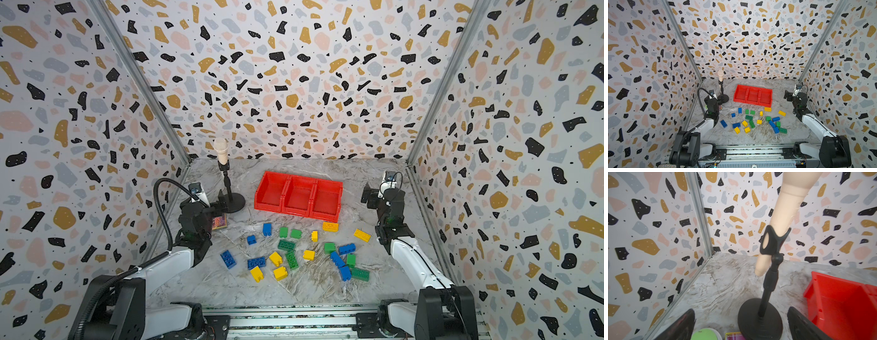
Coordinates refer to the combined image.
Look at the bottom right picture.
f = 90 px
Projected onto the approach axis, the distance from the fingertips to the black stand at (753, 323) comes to 8 centimeters.
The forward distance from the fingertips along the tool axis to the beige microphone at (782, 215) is 9 centimeters.
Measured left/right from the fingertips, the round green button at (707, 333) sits 7 centimeters to the left.
